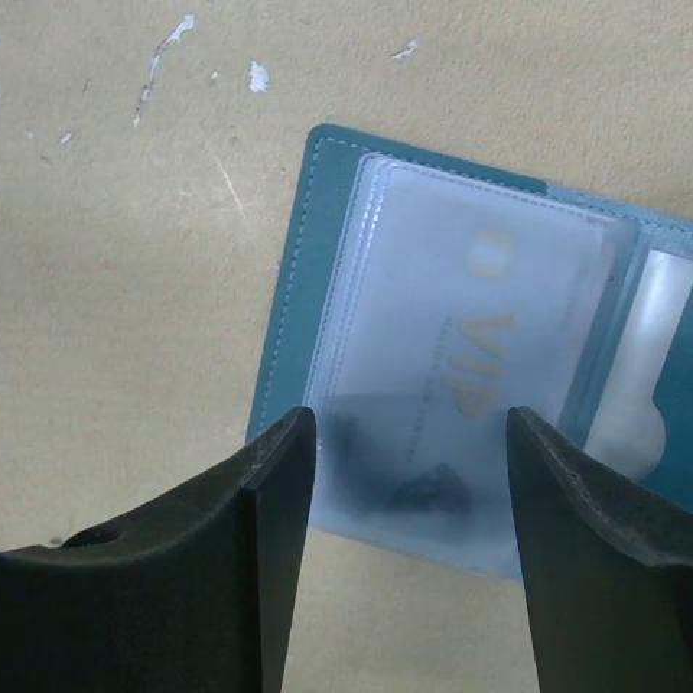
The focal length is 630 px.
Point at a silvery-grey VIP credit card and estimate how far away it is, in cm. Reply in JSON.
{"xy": [480, 266], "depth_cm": 15.1}
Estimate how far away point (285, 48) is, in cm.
15.1
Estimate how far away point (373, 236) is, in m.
0.15
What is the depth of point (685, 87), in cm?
14.6
